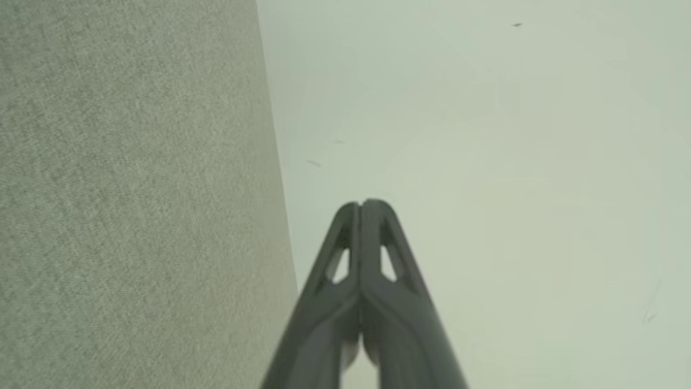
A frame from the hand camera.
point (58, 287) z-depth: 18.9 centimeters
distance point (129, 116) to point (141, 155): 2.0 centimeters
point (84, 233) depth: 20.4 centimeters
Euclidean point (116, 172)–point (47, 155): 4.3 centimeters
